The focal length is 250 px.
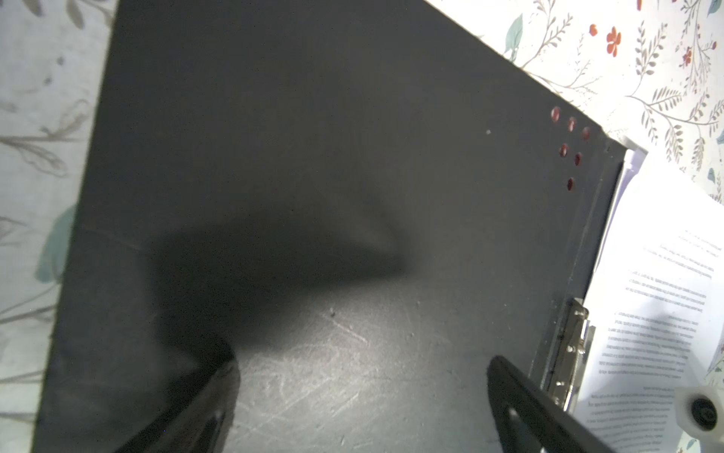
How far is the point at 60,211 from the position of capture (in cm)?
7.3

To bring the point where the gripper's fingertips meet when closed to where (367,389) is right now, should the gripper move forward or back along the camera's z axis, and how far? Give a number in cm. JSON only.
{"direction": "forward", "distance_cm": 2.6}

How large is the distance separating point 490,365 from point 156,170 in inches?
5.08

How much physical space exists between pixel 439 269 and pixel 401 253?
0.079 ft

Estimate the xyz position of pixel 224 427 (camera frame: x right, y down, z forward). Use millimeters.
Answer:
(-46, 63, 85)

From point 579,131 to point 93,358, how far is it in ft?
0.83

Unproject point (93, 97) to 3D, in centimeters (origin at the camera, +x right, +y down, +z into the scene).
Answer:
(-7.8, -3.5, 7.3)

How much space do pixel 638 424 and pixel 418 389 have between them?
28.2 centimetres

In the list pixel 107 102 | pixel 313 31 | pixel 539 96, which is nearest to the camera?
pixel 107 102

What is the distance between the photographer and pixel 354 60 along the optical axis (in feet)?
0.33

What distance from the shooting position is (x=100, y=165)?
74 mm

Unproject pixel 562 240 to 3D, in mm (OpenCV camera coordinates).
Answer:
(129, 8, 164)

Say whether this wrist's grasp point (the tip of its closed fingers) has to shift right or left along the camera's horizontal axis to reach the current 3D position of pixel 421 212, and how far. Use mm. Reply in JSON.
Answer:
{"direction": "right", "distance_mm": 28}

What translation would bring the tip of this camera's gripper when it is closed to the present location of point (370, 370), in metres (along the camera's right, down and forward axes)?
(0.004, 0.012, 0.025)

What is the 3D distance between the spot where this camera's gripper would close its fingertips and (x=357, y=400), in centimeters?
3.5

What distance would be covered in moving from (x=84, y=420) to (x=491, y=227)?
0.579ft

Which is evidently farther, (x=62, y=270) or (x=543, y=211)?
(x=543, y=211)

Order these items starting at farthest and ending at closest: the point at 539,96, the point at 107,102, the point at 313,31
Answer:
the point at 539,96
the point at 313,31
the point at 107,102

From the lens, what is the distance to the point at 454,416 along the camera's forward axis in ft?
0.47

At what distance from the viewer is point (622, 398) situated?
22.4cm

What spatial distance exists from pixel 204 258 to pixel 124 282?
0.90 inches

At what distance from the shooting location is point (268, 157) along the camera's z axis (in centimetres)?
9.1

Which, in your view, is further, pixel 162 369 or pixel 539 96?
pixel 539 96

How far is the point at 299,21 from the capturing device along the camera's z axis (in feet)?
0.30

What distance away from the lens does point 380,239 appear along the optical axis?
0.368 ft

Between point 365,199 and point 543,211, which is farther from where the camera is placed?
point 543,211

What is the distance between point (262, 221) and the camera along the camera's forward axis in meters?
0.09
